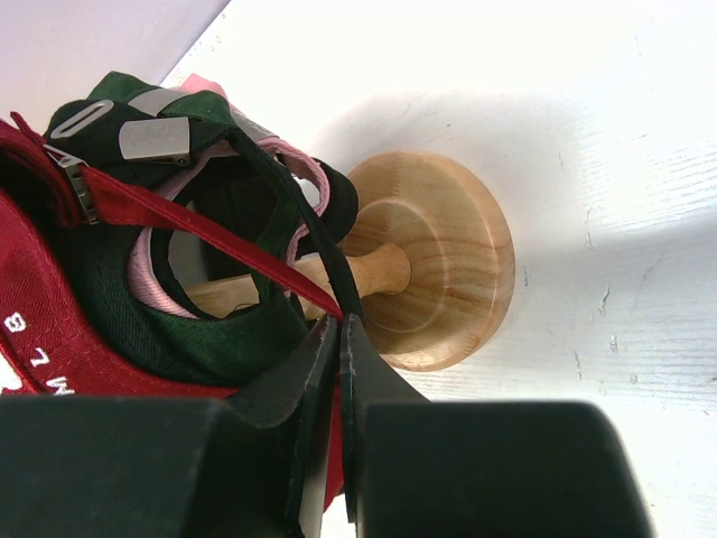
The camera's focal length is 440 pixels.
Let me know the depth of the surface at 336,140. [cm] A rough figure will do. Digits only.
35

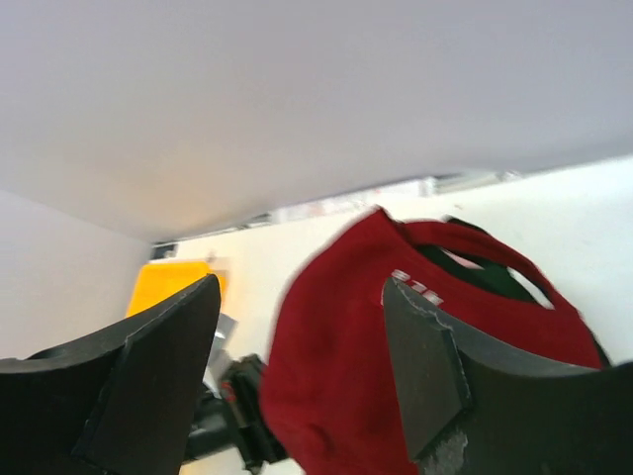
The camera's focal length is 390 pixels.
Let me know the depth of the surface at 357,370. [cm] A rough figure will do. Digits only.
20

